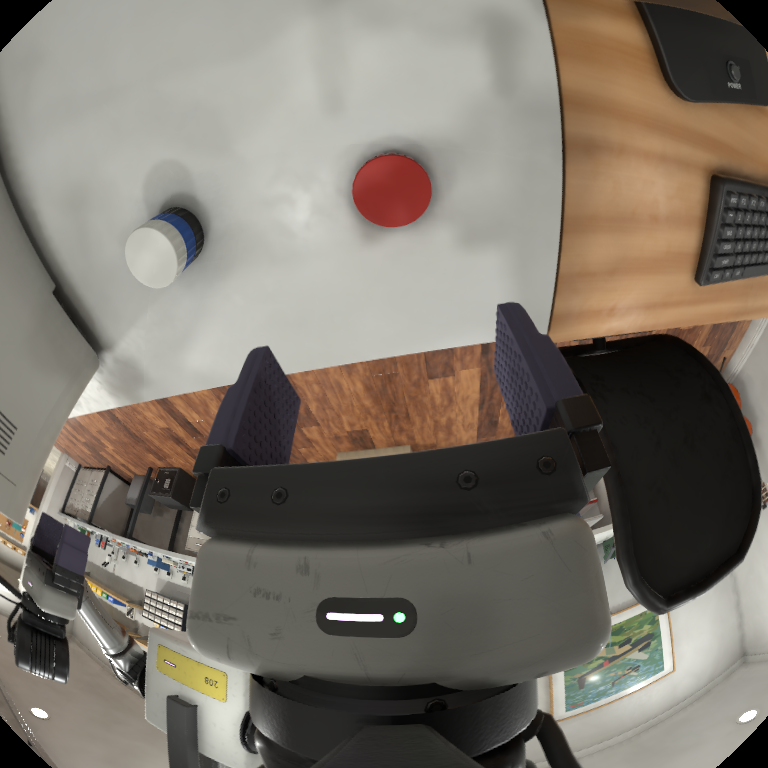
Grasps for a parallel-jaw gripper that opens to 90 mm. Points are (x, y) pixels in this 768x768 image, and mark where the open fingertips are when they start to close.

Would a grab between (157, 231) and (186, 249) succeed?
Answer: No

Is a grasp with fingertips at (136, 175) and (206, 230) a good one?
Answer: No

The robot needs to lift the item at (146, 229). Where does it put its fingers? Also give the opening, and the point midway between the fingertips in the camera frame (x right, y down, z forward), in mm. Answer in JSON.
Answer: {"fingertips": [[147, 207], [193, 275]], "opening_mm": 75, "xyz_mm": [-174, -115, 188]}

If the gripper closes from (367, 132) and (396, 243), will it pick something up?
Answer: Yes

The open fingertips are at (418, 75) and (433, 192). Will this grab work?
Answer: No

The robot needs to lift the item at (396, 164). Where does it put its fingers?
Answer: [[338, 197], [445, 183]]

